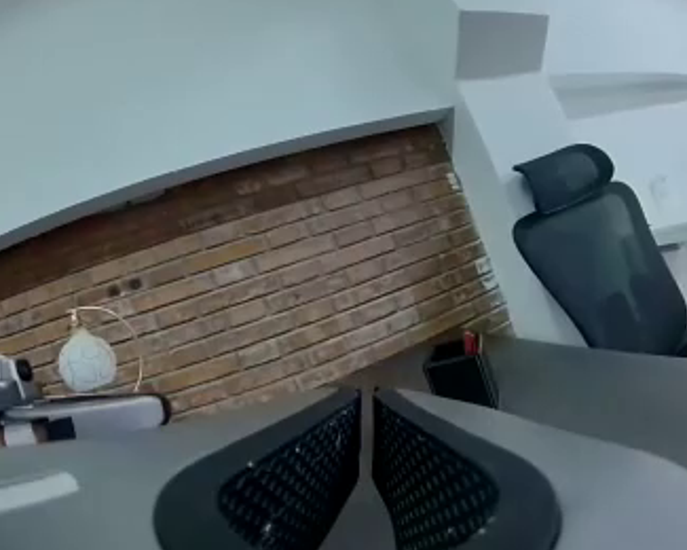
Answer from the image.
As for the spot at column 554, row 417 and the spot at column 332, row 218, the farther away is the spot at column 332, row 218.
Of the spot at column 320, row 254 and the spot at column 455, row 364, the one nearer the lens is the spot at column 455, row 364.
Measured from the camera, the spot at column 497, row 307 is 39 inches away.
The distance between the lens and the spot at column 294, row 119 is 31 inches.
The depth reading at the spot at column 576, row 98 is 45 inches.
